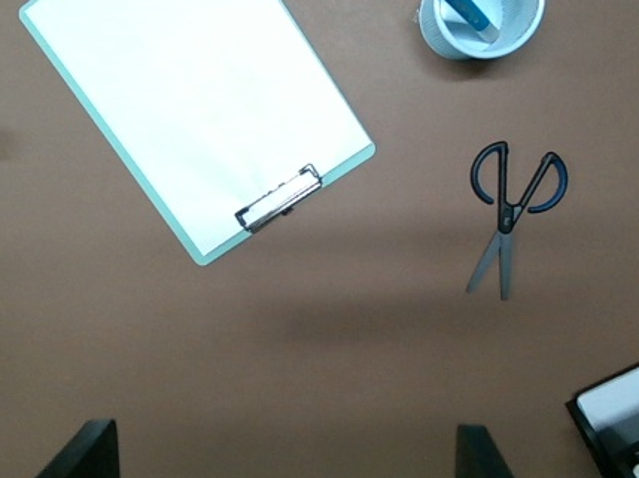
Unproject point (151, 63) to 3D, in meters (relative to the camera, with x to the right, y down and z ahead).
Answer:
(-0.166, -0.174, 0.567)

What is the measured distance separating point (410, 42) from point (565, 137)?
0.182m

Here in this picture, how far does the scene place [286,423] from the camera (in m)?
0.644

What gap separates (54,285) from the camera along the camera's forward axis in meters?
0.621

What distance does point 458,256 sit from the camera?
59.8 centimetres

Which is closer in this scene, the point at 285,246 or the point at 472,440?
the point at 472,440

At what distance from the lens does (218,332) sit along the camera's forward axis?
0.626 metres

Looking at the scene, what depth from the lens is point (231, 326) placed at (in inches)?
24.54

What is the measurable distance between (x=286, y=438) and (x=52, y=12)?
0.506m

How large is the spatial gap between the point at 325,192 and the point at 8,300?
363 millimetres

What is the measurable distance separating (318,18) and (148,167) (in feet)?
0.741

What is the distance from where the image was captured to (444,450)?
2.109 feet

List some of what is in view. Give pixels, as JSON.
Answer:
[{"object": "light blue mesh cup", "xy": [481, 0]}]

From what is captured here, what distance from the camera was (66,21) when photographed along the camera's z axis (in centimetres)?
56.3

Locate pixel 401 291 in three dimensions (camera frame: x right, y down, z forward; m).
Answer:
(0.086, 0.055, 0.608)

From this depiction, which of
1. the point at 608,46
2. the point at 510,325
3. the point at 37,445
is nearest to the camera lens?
the point at 608,46

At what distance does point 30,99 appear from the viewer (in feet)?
1.905

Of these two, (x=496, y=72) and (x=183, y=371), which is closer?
(x=496, y=72)
